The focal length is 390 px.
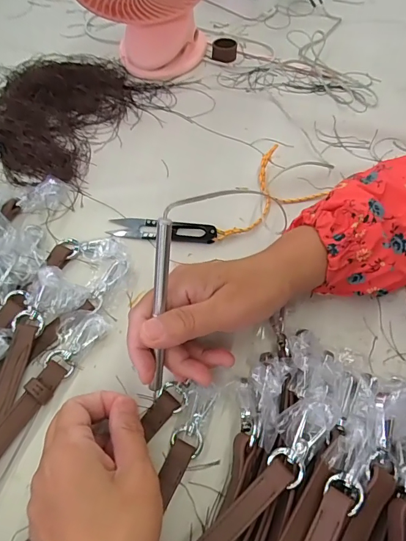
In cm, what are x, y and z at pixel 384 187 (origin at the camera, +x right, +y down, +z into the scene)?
(14.4, -6.6, 31.3)

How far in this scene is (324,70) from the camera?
486 mm

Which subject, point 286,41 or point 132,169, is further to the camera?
point 286,41

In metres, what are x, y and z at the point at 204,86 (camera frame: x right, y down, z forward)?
(0.002, -0.217, 0.466)

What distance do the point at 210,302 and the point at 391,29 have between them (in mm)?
523

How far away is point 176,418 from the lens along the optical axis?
0.965 feet

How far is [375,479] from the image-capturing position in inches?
9.27

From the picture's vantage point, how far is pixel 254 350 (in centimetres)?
32.4

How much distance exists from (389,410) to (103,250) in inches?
10.01

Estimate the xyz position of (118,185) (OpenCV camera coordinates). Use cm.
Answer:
(-8.5, -8.6, 40.3)

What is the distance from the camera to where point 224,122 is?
44.5 centimetres

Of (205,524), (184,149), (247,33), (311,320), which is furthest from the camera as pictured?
(247,33)

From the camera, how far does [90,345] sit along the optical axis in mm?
320

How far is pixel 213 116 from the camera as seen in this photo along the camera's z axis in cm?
44.6

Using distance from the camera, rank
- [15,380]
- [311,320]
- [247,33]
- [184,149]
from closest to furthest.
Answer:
[15,380] → [311,320] → [184,149] → [247,33]

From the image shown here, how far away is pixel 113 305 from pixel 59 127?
22.1cm

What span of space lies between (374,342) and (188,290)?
17.2 centimetres

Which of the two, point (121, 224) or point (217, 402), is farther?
point (121, 224)

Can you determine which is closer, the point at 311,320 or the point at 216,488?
the point at 216,488

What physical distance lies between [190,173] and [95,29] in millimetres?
269

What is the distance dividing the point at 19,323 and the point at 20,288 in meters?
0.036

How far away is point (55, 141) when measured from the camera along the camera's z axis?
0.421 m

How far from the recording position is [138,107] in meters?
0.447
